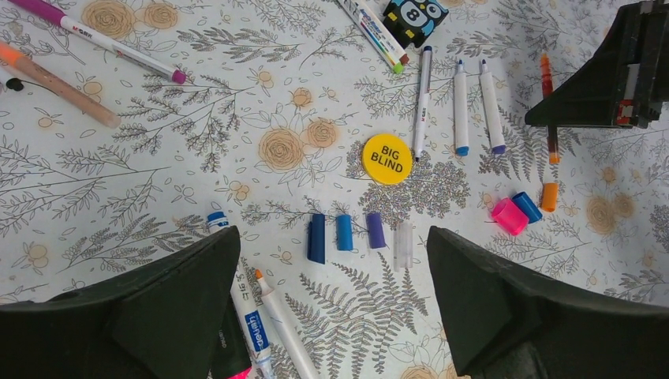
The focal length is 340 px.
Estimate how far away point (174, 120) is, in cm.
28.1
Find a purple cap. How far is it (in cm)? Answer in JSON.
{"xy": [375, 225], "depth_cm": 30.0}
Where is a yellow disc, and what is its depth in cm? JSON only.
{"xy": [386, 153], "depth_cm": 32.1}
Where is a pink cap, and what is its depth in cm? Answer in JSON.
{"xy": [507, 215], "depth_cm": 33.3}
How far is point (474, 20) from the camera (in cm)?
40.1
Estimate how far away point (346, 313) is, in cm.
28.3
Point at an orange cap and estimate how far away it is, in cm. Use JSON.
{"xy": [549, 197], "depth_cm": 36.0}
